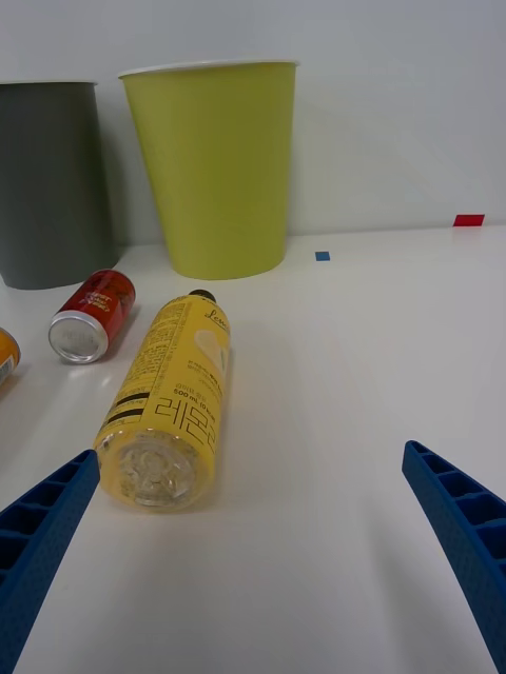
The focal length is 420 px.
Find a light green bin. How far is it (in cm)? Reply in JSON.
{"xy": [215, 167], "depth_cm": 44.8}
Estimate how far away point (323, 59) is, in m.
0.54
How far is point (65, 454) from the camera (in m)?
0.27
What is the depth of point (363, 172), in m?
0.61
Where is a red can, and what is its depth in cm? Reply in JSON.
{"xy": [92, 315], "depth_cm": 34.9}
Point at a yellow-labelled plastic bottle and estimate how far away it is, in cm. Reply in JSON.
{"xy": [174, 395], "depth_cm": 21.7}
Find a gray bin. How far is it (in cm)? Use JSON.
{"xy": [49, 190], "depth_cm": 48.5}
